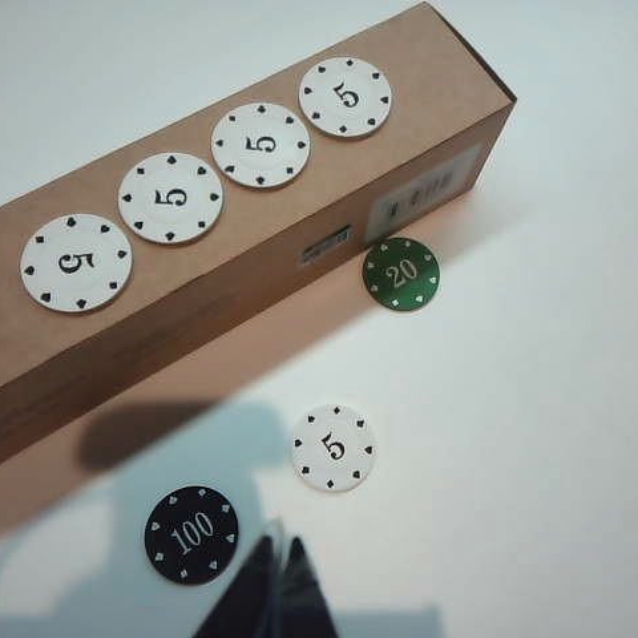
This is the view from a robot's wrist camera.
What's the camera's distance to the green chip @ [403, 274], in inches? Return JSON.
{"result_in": 11.8}

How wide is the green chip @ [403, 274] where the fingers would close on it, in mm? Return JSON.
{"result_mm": 39}

